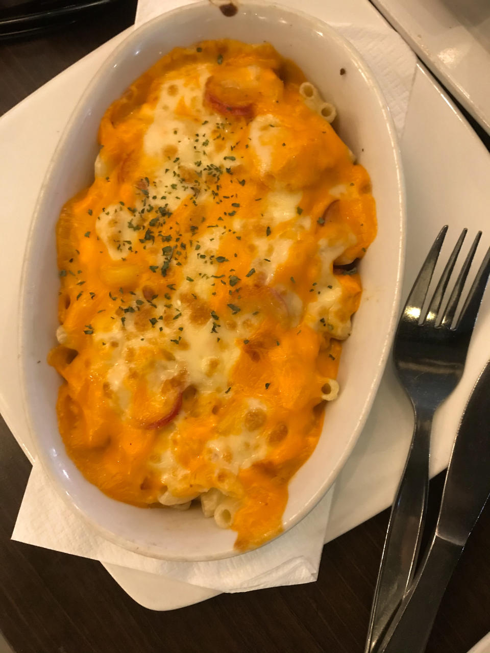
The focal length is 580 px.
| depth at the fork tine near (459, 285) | 0.207 m |
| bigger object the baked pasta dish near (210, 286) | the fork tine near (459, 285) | the baked pasta dish |
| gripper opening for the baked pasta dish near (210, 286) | 0.107 m |
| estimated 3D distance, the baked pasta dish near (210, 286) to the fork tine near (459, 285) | 0.089 m |
